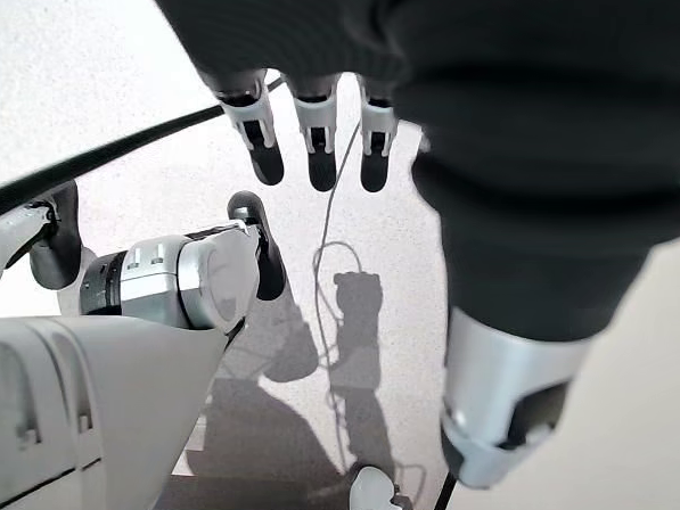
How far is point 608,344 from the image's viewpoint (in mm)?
504

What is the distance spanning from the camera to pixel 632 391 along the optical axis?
1.478 feet

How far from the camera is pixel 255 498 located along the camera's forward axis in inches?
27.29

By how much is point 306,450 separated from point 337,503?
0.143 metres

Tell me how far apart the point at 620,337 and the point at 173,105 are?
2.455ft

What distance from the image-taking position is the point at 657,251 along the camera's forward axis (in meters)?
0.472

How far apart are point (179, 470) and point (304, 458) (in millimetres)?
250

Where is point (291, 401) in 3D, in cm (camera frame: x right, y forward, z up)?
(-9.9, 67.5, -29.2)

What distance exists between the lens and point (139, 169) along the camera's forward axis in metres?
0.587

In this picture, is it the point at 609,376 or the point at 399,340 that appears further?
the point at 399,340

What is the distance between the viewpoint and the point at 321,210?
0.628 metres

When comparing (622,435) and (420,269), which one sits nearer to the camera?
(622,435)

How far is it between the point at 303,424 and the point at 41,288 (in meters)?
0.528

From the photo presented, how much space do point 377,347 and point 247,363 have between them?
256mm

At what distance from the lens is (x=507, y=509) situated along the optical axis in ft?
2.001

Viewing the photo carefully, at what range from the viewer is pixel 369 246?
645 millimetres

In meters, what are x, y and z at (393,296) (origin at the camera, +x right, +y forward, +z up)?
(0.102, 0.663, -0.080)

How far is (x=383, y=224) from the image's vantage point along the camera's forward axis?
641 mm

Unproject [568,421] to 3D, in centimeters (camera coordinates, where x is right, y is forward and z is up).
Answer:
(35.9, 53.5, -26.2)

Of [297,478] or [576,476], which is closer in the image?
[576,476]

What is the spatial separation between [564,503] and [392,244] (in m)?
0.483
